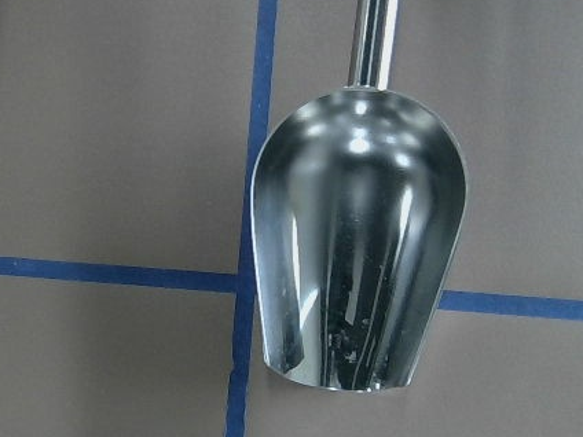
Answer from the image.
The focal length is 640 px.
How much distance separates the camera from the spot at <418, 374>, in meters? Leave out the unit. -> 0.325
How much distance separates the camera from the spot at <101, 36>, in meters? Leave out the unit. -> 0.346
How much distance separates the camera from the spot at <549, 283>, in meters? Leave out the unit. -> 0.327
How much distance separates the camera from the spot at <278, 260>, in meters? Leave out the unit. -> 0.304
How much distance separates the camera from the spot at <580, 135>, in meters? Leave out the unit. -> 0.333
